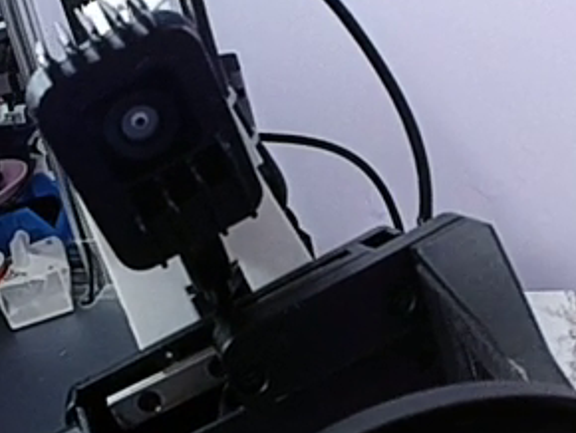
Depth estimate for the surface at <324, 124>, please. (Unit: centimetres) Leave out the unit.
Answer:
80.0
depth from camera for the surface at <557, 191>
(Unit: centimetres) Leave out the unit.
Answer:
77.9
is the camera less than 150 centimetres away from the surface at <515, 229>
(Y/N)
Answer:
Y
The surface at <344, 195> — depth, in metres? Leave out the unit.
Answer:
0.842
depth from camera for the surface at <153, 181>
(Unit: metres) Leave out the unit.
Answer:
0.140
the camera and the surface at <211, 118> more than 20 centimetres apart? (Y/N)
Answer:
N
